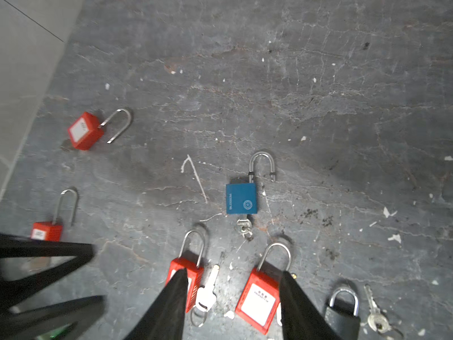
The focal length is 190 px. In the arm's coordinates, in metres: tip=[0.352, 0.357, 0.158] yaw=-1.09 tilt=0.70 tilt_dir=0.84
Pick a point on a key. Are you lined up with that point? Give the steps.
Key: at (244, 227)
Going straight down, the gripper lands at: (265, 235)
Error right in the picture ≈ -0.024 m
Error up in the picture ≈ 0.009 m
Picture right, in the arm's axes = (cos(yaw), sin(yaw)) = (cos(-1.09), sin(-1.09)) = (0.462, -0.887)
Picture up, in the arm's axes = (-sin(yaw), cos(yaw)) = (0.887, 0.462)
Move = error right × picture right + error up × picture up = -0.024 × (0.462, -0.887) + 0.009 × (0.887, 0.462) = (-0.003, 0.025) m
New position = tip + move = (0.352, 0.357) + (-0.003, 0.025) = (0.349, 0.382) m
Length of the move = √((-0.003)² + 0.025²) = 0.025 m
Lined up (within 0.02 m)? 0.025 ≥ 0.02, so no
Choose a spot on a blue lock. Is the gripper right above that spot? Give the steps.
Blue lock: at (242, 198)
Going straight down, the gripper lands at: (265, 235)
Error right in the picture ≈ -0.023 m
Error up in the picture ≈ 0.042 m
Picture right, in the arm's axes = (cos(yaw), sin(yaw)) = (cos(-1.09), sin(-1.09)) = (0.462, -0.887)
Picture up, in the arm's axes = (-sin(yaw), cos(yaw)) = (0.887, 0.462)
Move = error right × picture right + error up × picture up = -0.023 × (0.462, -0.887) + 0.042 × (0.887, 0.462) = (0.027, 0.040) m
New position = tip + move = (0.352, 0.357) + (0.027, 0.040) = (0.379, 0.397) m
Length of the move = √(0.027² + 0.040²) = 0.048 m
Lined up (within 0.02 m)? 0.048 ≥ 0.02, so no
